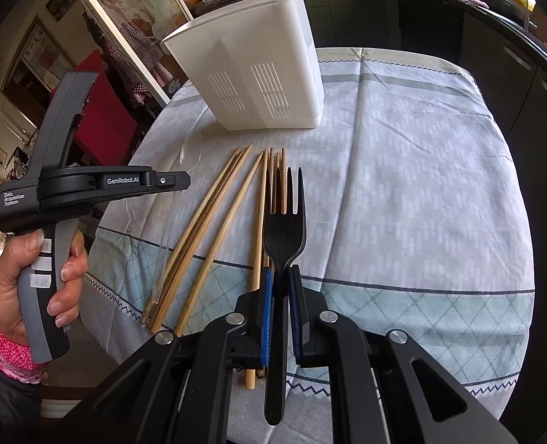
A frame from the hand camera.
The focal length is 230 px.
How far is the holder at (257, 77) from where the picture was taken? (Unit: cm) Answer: 19.1
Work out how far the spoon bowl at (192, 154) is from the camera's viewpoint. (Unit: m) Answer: 0.294
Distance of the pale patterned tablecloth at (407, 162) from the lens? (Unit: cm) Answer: 19.4
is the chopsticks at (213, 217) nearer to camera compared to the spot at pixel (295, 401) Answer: Nope
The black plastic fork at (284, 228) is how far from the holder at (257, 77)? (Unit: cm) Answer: 15.9
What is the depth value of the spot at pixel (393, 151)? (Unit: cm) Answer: 20.3
